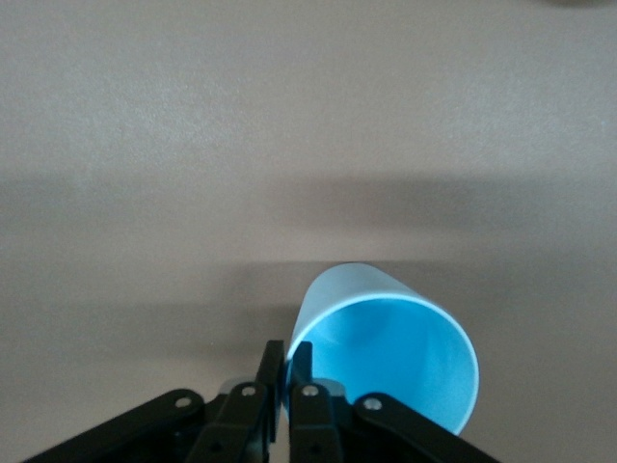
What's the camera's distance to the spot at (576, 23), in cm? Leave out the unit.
19.5
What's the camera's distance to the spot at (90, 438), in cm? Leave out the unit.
9.5
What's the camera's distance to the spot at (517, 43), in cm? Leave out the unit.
19.7
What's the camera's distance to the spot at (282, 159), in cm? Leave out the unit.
20.5
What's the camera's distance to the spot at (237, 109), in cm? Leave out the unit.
20.0
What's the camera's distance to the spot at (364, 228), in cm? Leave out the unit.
21.4
